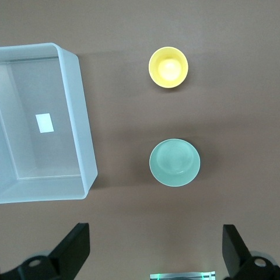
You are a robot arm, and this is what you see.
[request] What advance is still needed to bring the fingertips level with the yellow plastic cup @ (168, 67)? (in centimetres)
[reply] approximately 36.6 cm
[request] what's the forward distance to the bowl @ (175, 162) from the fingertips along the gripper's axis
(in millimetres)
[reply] approximately 414 mm
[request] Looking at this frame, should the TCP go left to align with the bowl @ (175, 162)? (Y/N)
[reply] N
